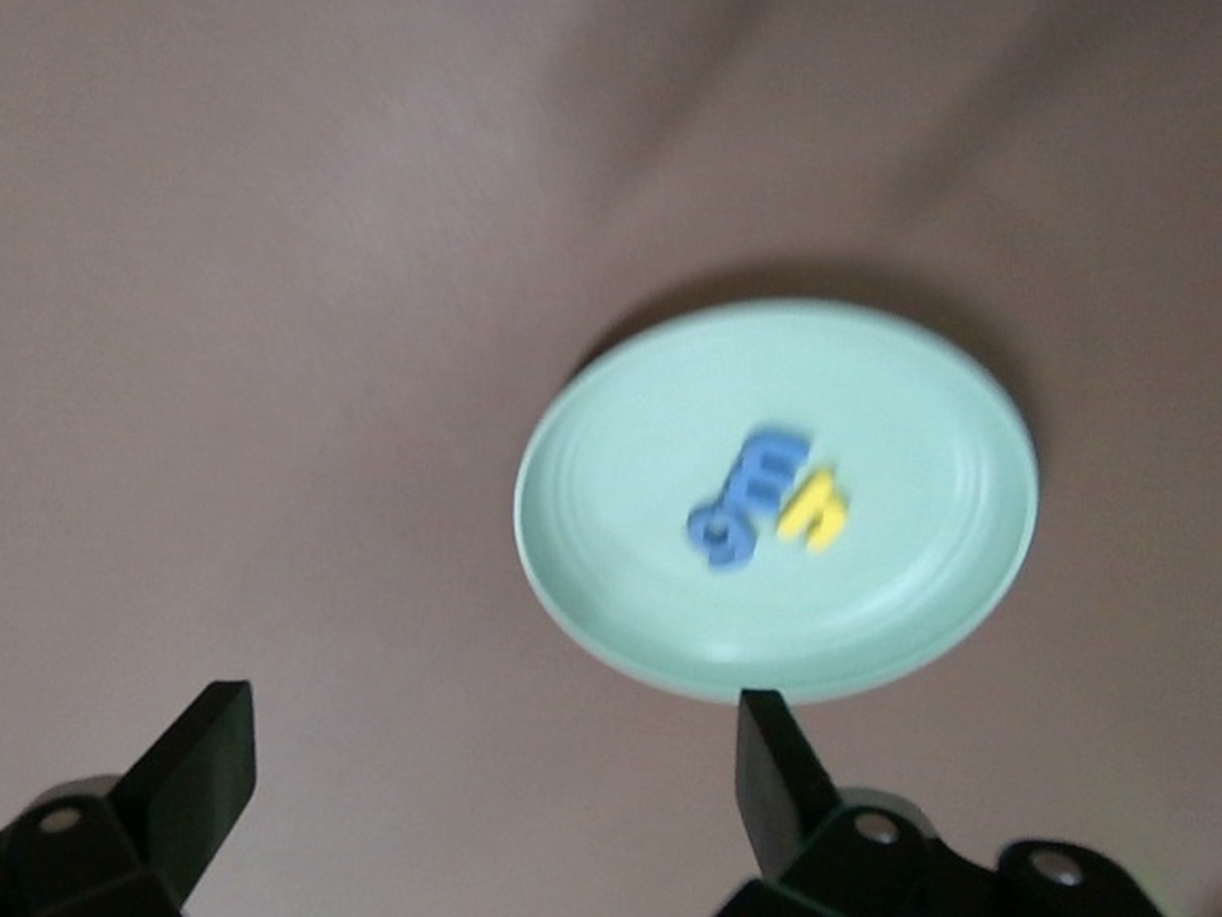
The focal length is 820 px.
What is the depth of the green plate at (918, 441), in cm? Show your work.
Real span ≈ 19.4 cm
Opposite edges: (515, 500), (1036, 500)
Apparent span = 1036 - 515 = 521 px
Depth = focal length * real span / apparent span = 820 * 19.4 / 521 = 30.5 cm
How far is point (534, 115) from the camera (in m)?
0.27
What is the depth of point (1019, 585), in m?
0.35
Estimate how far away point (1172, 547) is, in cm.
33.3
